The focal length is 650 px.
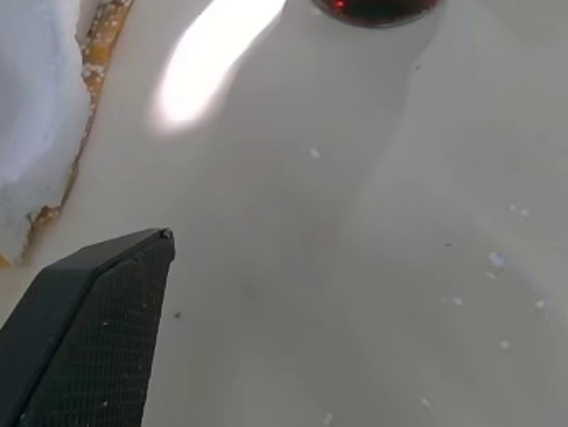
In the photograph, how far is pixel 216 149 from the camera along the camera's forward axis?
212 mm

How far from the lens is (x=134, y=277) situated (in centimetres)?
8.8

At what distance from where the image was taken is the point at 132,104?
8.91 inches

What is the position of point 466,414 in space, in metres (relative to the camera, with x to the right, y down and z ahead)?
(0.045, 0.050, 0.158)

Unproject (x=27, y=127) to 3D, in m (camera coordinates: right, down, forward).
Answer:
(-0.075, -0.025, 0.197)

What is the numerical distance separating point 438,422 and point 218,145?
10.8cm

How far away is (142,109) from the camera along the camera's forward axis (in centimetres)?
22.4

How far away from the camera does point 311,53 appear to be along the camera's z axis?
0.736 ft

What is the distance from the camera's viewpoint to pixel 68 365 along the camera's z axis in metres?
0.068

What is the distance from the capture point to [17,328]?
69mm

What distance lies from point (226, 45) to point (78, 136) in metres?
0.060

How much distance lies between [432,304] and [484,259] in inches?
0.79

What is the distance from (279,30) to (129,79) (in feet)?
0.182

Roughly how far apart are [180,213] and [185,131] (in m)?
0.031

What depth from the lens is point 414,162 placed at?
19.8cm

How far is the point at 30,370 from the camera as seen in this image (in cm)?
6.3

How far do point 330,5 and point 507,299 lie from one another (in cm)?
11.6

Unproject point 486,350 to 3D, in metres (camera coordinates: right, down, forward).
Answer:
(0.052, 0.035, 0.165)
